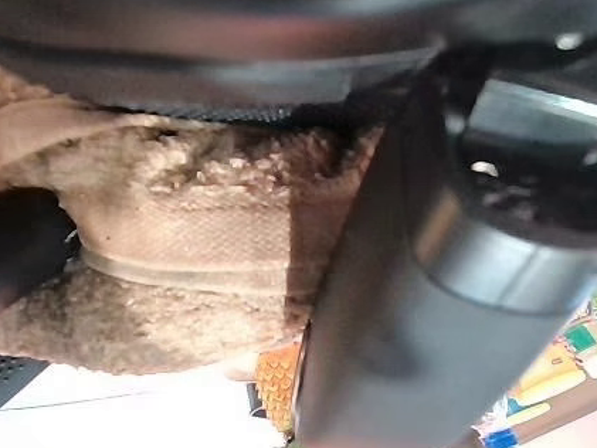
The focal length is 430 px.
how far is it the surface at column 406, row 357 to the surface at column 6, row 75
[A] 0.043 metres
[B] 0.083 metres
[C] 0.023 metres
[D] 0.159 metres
[B]
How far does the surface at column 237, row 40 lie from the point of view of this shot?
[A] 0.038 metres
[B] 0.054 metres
[B]
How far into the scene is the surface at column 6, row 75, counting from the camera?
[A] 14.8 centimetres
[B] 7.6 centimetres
[B]
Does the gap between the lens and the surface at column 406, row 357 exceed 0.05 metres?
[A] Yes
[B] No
[A]
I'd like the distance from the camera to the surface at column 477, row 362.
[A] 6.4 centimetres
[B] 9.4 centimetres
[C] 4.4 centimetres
[A]
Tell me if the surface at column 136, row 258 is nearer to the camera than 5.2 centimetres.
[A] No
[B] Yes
[A]
